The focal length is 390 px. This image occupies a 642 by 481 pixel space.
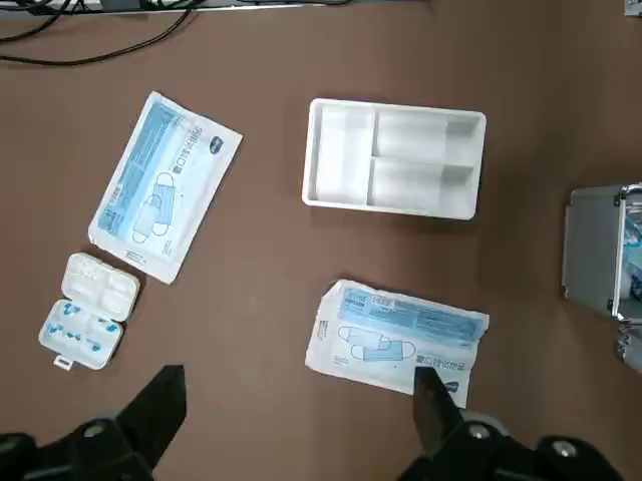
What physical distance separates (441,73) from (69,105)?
0.544 meters

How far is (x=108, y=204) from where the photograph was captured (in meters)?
0.568

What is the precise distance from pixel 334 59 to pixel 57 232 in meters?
0.487

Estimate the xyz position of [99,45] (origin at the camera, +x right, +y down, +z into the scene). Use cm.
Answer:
(-32.5, -29.3, 56.2)

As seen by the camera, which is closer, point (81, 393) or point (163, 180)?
point (163, 180)

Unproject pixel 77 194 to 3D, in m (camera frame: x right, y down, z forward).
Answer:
(-0.368, -0.077, 0.580)

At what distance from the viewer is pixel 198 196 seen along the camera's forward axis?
56.4 centimetres

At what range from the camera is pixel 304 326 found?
58.0 cm

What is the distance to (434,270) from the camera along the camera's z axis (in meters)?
0.565

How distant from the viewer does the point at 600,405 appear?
1.869 feet

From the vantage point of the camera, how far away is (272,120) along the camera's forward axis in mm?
559

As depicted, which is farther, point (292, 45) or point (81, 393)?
point (81, 393)

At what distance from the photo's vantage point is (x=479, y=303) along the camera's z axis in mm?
566

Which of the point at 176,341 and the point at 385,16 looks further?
the point at 176,341

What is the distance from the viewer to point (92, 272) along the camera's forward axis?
57.1 cm

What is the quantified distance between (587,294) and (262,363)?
0.455 meters

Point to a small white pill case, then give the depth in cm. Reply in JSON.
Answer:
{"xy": [88, 311], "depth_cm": 58.2}

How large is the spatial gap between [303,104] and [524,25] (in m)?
0.324
